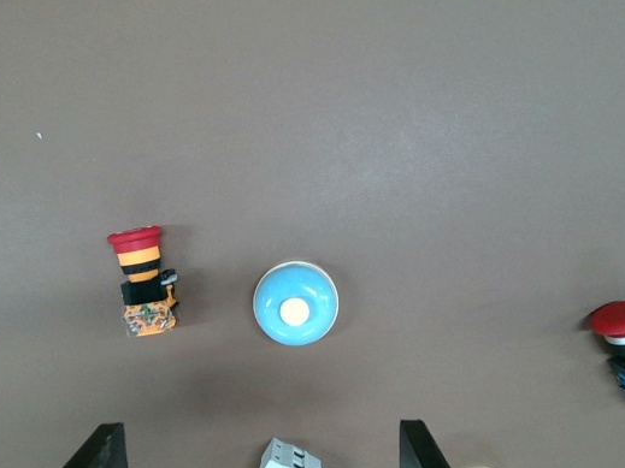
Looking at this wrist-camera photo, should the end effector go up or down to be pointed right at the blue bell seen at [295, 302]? Up from the camera's view.
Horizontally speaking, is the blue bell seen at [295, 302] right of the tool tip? Yep
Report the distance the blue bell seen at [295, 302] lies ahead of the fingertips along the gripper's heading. Roughly 15.7 cm ahead of the tips.
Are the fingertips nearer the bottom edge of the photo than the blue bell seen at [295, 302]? Yep.
